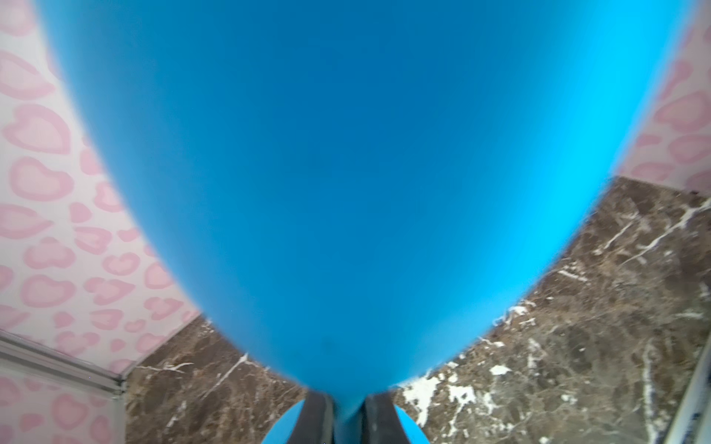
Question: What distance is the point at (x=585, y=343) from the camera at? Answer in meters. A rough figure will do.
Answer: 0.38

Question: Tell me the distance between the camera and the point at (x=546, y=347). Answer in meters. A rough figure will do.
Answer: 0.39

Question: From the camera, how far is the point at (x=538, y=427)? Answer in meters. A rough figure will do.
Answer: 0.34

